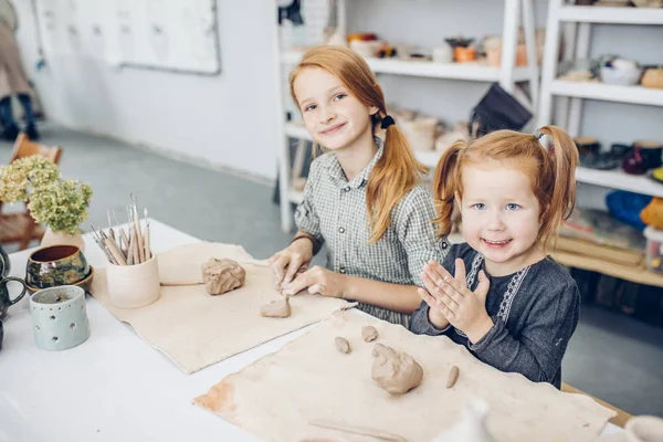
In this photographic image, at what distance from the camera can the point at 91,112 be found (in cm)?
603

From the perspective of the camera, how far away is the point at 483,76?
2.39 meters

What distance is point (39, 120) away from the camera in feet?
22.1

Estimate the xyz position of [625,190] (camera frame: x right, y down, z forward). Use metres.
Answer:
(1.20, -0.12, 2.38)

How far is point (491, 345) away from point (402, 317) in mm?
420

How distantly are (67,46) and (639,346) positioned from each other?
5.80 m

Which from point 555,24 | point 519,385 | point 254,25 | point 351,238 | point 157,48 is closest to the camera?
point 519,385

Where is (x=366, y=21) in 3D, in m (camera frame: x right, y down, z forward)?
(0.19, -1.10, 3.22)

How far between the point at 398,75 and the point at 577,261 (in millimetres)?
1405

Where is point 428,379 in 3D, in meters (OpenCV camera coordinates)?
(0.16, 0.26, 0.94)

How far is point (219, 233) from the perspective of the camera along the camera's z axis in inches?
134

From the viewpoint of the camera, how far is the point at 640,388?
6.57ft

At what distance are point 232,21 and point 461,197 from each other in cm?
336

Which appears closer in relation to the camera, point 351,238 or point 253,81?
point 351,238

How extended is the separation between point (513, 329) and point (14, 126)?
5899 millimetres

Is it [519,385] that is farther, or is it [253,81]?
[253,81]

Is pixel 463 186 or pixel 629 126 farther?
pixel 629 126

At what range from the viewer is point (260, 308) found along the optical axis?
1.19 metres

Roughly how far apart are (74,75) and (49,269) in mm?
5486

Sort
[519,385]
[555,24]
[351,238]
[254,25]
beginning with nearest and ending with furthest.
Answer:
[519,385]
[351,238]
[555,24]
[254,25]

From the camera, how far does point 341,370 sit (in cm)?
97

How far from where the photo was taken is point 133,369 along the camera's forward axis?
3.36 feet

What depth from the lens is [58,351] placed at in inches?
42.5
